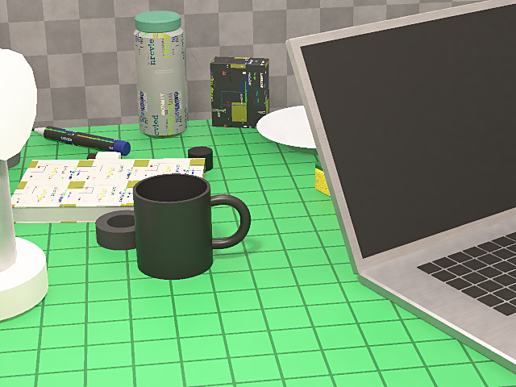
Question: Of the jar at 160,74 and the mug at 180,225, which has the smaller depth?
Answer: the mug

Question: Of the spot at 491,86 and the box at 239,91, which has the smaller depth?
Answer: the spot at 491,86

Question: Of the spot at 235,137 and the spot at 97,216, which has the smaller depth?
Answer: the spot at 97,216

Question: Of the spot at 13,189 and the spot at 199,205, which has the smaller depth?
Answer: the spot at 199,205

